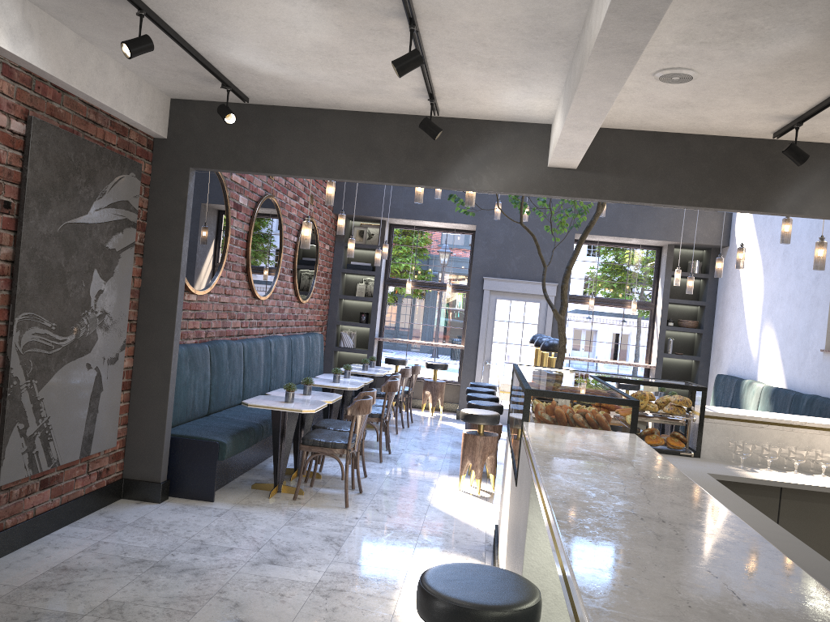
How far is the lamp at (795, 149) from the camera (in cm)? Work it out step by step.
Opposite edges: (799, 127), (783, 154)
Real size ≈ 19.4 cm
Size in the image = √((799 − 783)² + (154 − 127)²) = 31 px
Focal length ≈ 720 px
Distance from the camera = focal length × real size / size in the image = 720 × 19.4 / 31 = 450.6 cm
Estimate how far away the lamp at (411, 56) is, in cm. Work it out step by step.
Opposite edges: (410, 29), (421, 64)
Real size ≈ 17.7 cm
Size in the image = √((421 − 410)² + (64 − 29)²) = 37 px
Distance from the camera = focal length × real size / size in the image = 720 × 17.7 / 37 = 344.4 cm
